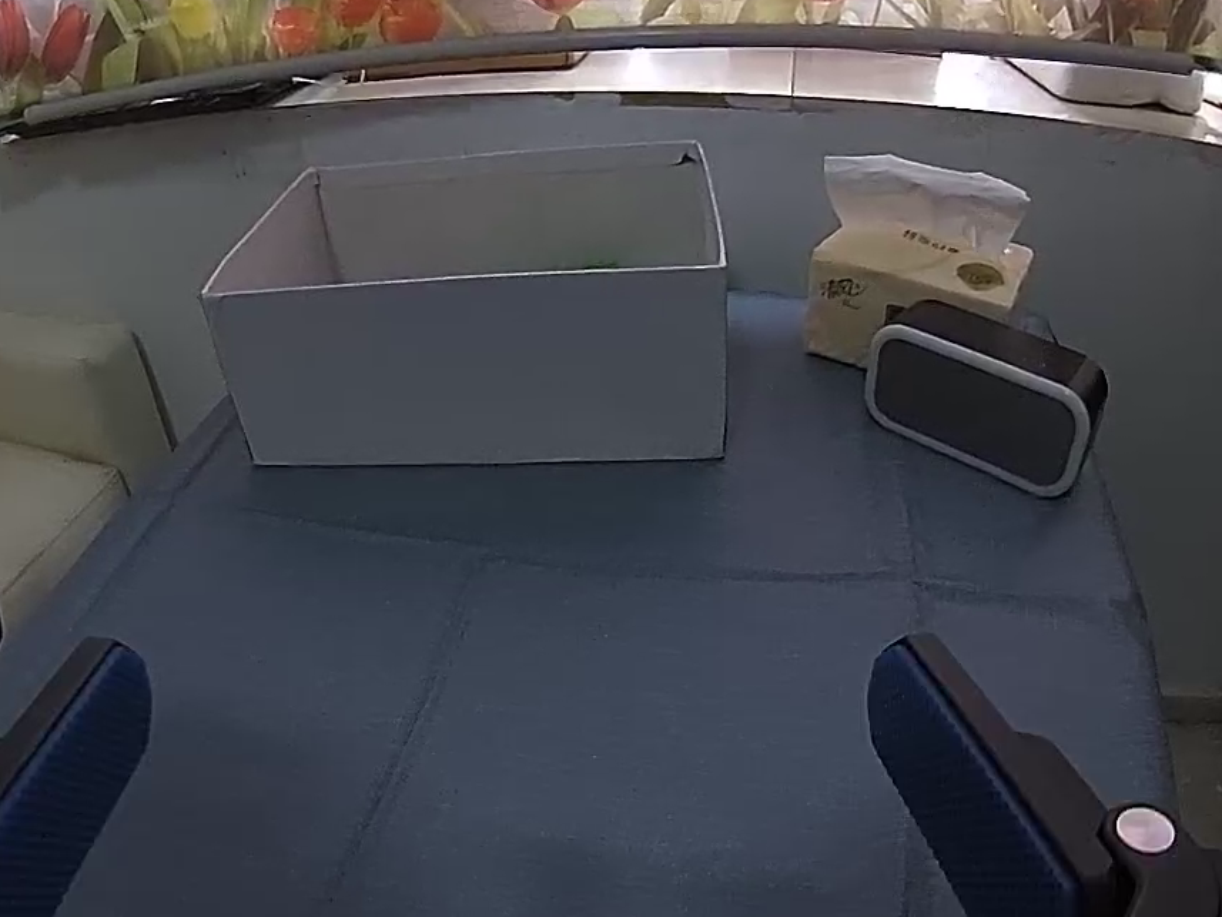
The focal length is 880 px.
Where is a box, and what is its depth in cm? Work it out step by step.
Position in the image: (528, 305)
Edge pixels: (206, 313), (723, 299)
Size in the image = √((723 - 206)² + (313 - 299)²) = 517 px
Physical size ≈ 27.8 cm
Distance from the camera = focal length · physical size / size in the image = 880 · 27.8 / 517 = 47.3 cm
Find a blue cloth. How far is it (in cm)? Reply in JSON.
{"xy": [512, 879], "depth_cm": 29.5}
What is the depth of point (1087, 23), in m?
0.534
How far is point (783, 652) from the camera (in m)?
0.367
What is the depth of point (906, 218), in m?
0.499
